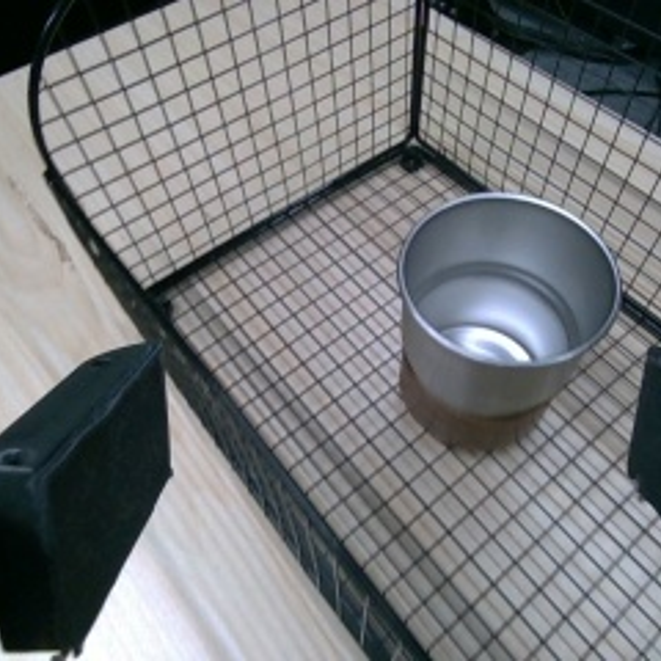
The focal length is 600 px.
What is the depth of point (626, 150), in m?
0.365
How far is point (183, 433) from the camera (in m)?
0.282
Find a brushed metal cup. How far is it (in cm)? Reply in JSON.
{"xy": [510, 282], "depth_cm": 26.5}
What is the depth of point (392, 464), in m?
0.270
